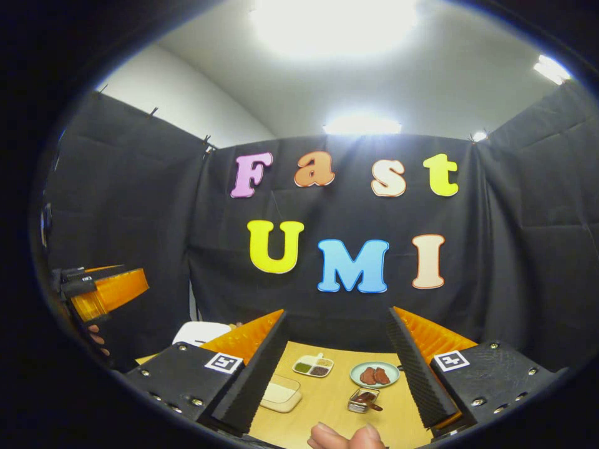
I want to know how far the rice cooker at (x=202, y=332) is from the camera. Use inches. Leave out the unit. 25.3
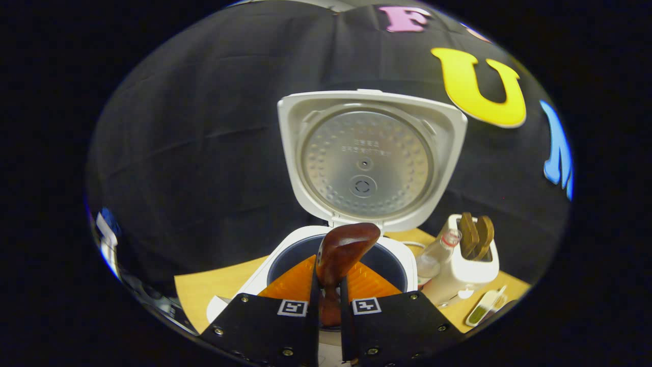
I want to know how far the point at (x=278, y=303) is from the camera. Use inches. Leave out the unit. 2.4
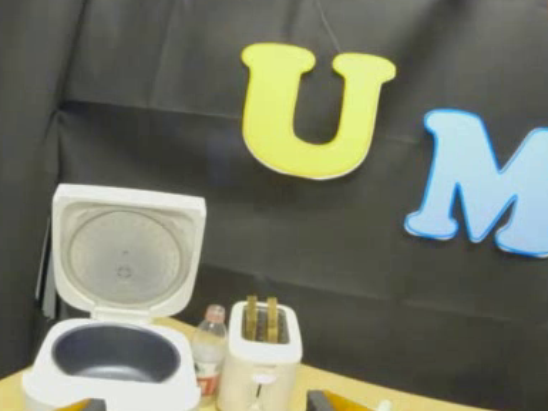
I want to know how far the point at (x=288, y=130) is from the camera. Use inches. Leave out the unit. 40.2
